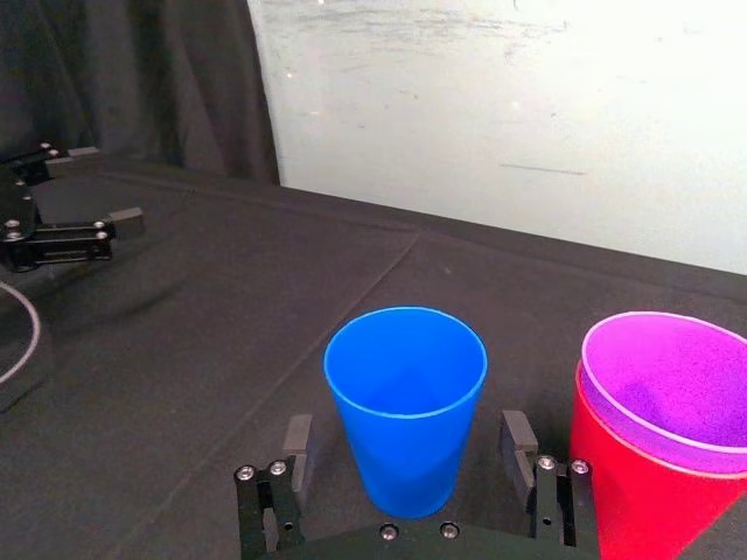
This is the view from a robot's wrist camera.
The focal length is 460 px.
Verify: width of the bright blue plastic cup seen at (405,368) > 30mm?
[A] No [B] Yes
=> B
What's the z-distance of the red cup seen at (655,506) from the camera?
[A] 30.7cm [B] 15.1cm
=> B
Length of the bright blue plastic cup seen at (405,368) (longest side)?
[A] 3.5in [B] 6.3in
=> A
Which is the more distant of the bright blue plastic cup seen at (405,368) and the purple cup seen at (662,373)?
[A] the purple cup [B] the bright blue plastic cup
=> B
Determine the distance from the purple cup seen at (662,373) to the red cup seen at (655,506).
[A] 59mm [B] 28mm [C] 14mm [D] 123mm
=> A
